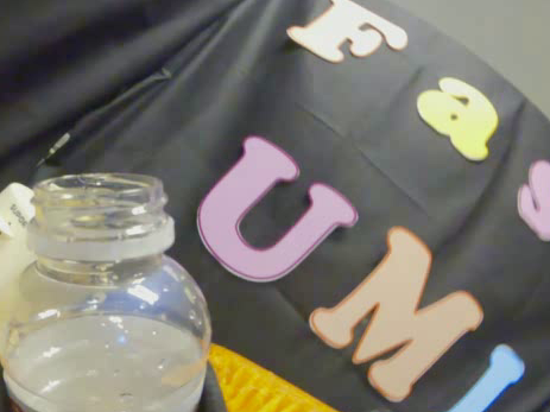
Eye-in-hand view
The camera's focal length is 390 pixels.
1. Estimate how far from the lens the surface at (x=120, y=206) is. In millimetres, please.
92 millimetres
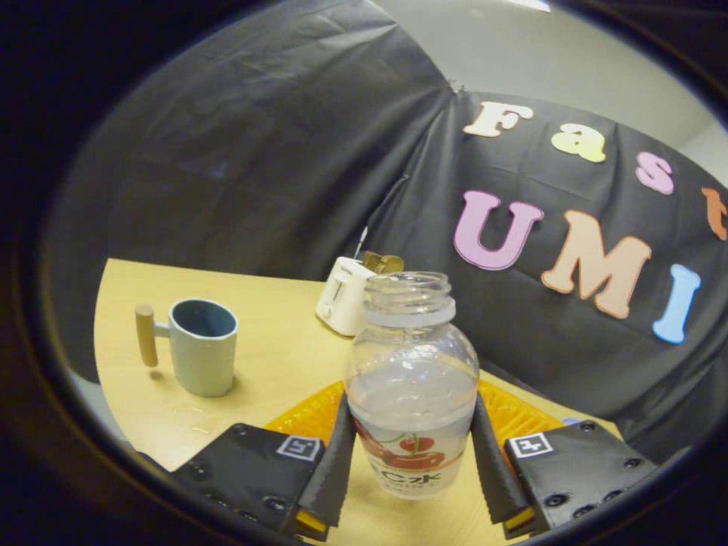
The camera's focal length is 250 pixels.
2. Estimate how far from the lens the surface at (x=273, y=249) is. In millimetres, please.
957 millimetres
